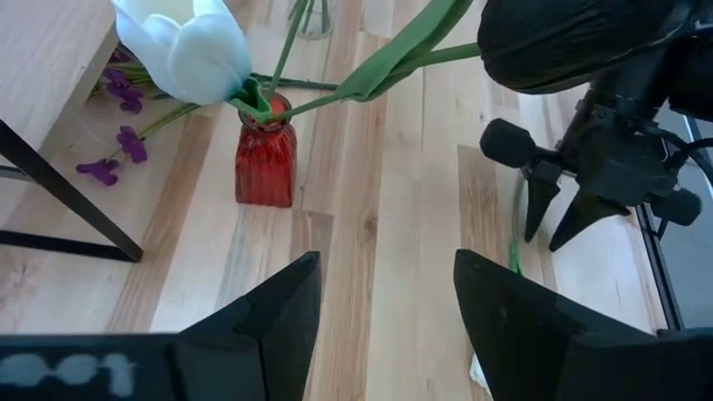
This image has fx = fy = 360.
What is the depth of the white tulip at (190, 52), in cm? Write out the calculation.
True span ≈ 3.5 cm
Opposite edges: (133, 52), (248, 52)
Span in pixels = 248 - 133 = 115 px
Depth = focal length · true span / span in pixels = 360 · 3.5 / 115 = 11.0 cm
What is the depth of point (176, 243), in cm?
31.1
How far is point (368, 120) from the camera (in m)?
0.41
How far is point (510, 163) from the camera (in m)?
0.34
